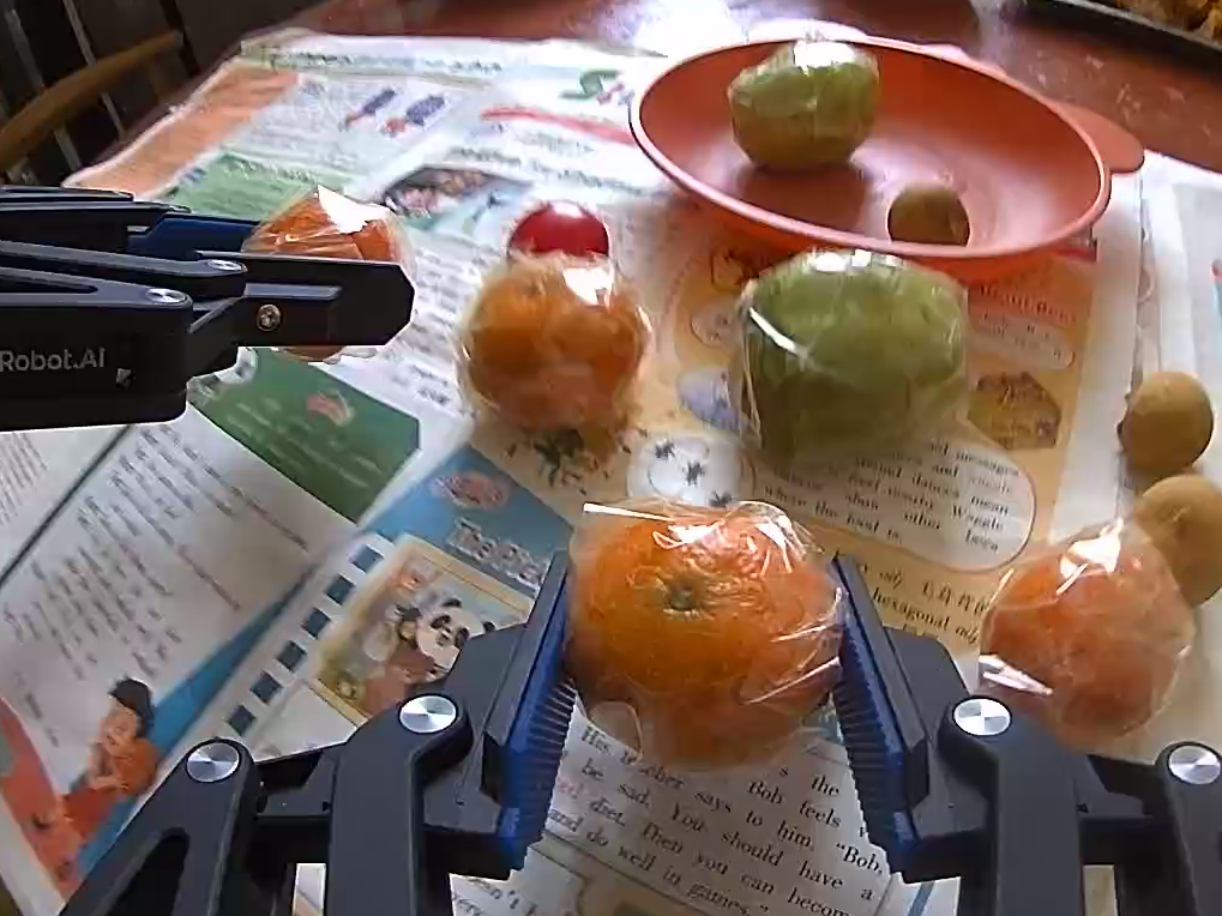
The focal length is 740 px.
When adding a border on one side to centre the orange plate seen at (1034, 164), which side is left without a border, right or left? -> left
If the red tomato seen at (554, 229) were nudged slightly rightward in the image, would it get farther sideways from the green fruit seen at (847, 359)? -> no
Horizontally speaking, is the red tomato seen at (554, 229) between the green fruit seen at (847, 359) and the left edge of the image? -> yes
